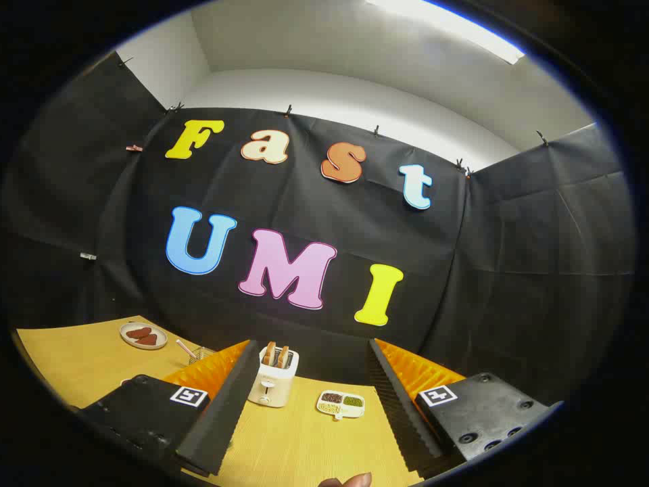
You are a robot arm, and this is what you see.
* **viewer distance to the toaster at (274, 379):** 47cm.
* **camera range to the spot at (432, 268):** 93cm.
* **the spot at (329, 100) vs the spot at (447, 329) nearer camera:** The spot at (447, 329).
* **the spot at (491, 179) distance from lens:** 94cm.
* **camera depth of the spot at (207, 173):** 89cm.
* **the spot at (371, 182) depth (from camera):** 98cm.
